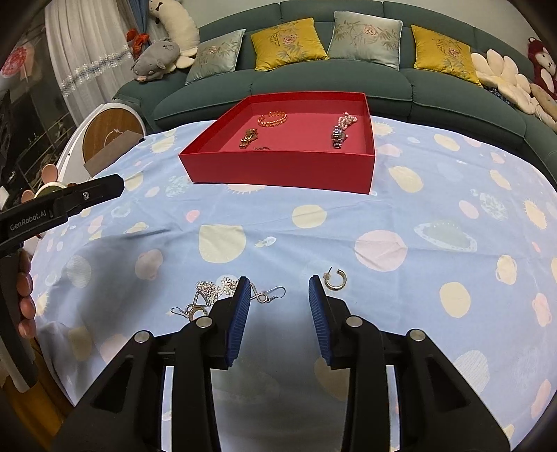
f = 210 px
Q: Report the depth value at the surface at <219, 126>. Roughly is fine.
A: It's about 322 millimetres away.
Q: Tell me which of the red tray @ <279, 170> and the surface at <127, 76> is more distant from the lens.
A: That's the surface at <127, 76>.
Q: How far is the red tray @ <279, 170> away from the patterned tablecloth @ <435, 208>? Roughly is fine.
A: The distance is about 178 millimetres.
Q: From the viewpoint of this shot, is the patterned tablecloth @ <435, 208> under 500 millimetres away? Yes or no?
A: Yes
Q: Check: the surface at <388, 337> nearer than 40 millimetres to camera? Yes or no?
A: No
